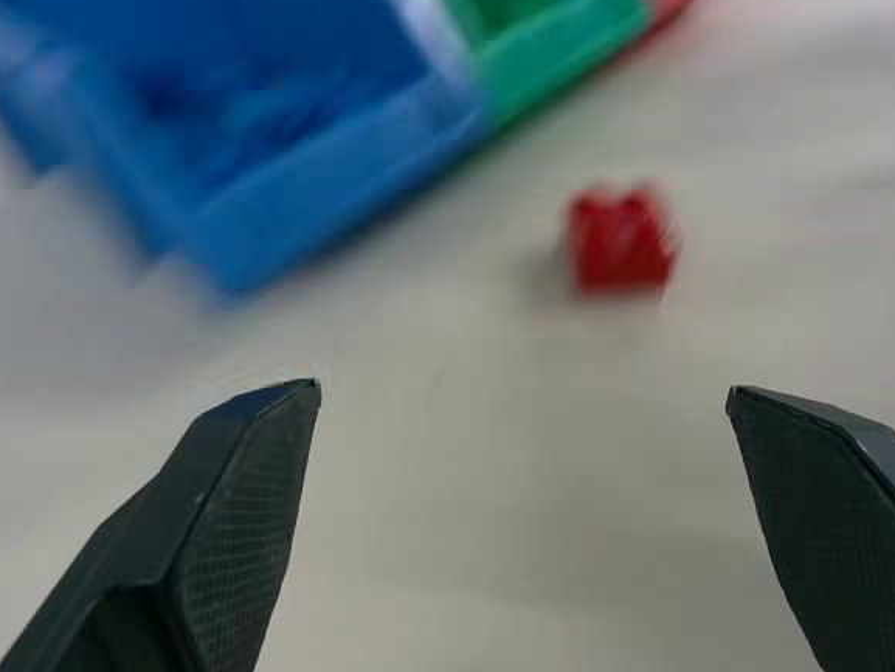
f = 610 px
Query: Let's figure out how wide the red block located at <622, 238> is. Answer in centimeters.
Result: The red block located at <622, 238> is roughly 3.5 cm across.
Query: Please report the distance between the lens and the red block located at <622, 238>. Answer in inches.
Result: The distance from the camera to the red block located at <622, 238> is 7.9 in.
